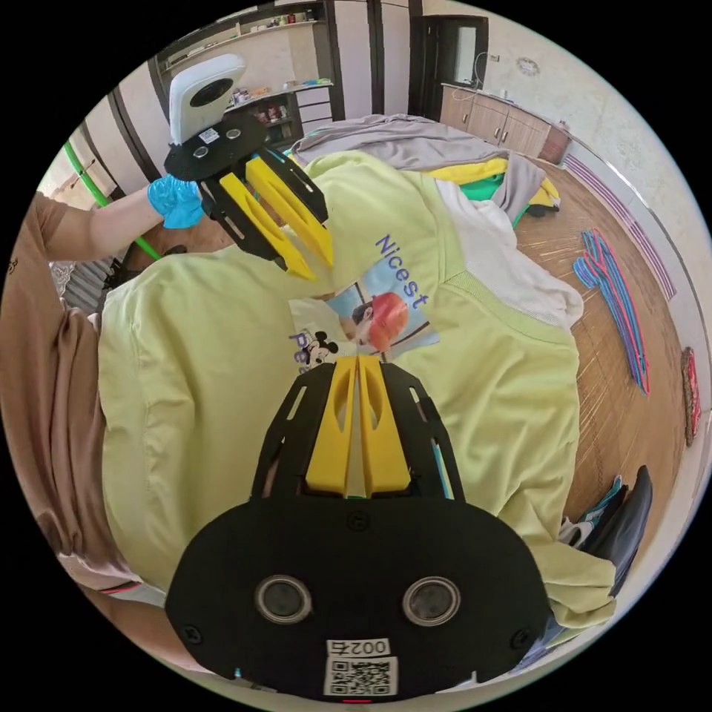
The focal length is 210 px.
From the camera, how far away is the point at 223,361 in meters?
0.227

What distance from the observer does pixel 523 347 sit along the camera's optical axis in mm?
220

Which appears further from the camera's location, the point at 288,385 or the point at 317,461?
the point at 288,385

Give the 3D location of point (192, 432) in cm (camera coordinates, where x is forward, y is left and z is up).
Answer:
(19.0, 19.6, -8.7)

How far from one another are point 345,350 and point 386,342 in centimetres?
5.2

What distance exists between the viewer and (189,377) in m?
0.207

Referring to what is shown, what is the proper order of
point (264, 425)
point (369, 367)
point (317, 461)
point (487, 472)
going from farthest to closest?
point (264, 425), point (487, 472), point (369, 367), point (317, 461)

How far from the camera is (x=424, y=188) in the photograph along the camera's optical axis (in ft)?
0.857

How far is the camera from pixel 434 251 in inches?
9.07

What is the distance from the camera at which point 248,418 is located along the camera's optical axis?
21.8 cm

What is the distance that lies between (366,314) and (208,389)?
222 mm

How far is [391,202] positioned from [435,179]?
0.401ft

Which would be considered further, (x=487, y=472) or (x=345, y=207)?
(x=345, y=207)

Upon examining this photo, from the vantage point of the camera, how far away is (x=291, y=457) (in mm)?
64

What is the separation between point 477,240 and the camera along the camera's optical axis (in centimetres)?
22.3

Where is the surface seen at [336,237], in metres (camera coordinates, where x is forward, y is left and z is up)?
(0.272, 0.031, 0.177)

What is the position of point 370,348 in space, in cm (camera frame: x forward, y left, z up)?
(25.8, -1.6, 1.3)

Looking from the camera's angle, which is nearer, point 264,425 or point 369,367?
point 369,367

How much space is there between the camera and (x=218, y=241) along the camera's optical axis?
3.950ft

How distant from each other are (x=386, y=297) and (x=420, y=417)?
205 mm

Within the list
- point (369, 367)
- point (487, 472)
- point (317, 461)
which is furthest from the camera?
point (487, 472)

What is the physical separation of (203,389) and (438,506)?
0.269 metres

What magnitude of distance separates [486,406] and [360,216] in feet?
1.002
